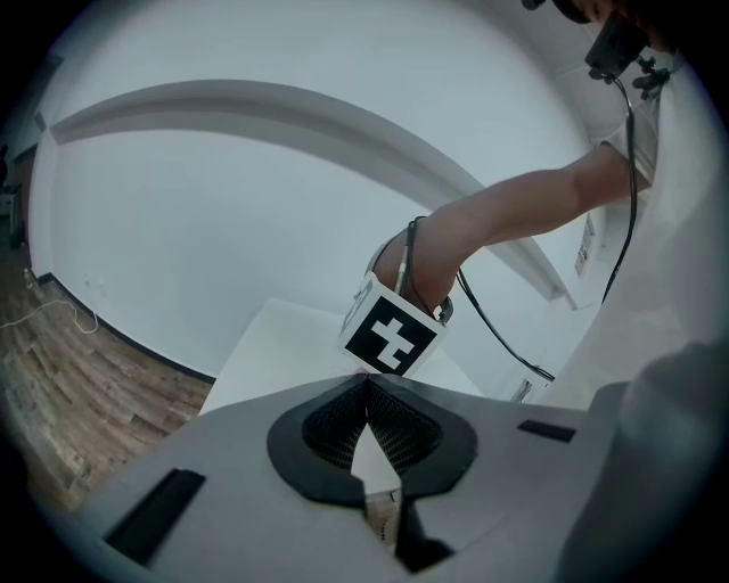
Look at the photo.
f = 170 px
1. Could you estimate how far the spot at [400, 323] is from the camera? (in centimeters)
Estimated at 12.5cm.
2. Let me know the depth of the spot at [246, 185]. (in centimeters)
The camera is 52.4cm from the spot at [246, 185].
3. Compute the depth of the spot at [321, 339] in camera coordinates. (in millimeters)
Its depth is about 535mm.
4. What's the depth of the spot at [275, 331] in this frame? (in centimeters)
Roughly 47.9cm from the viewpoint.
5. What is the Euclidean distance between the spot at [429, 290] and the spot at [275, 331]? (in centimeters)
Looks like 48.1cm.
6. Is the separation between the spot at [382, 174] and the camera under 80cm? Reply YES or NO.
YES
